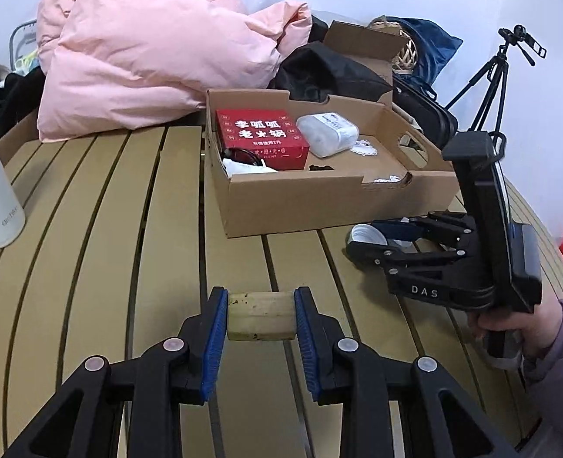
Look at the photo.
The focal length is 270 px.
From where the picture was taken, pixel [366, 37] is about 17.6 in away.
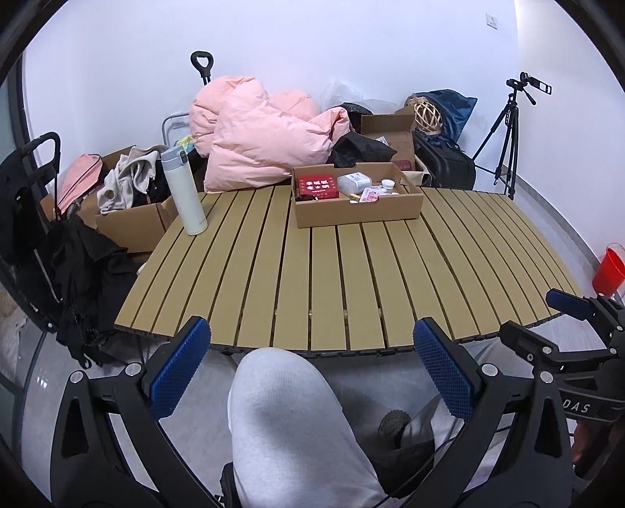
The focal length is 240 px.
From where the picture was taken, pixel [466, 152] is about 43.5 in away.
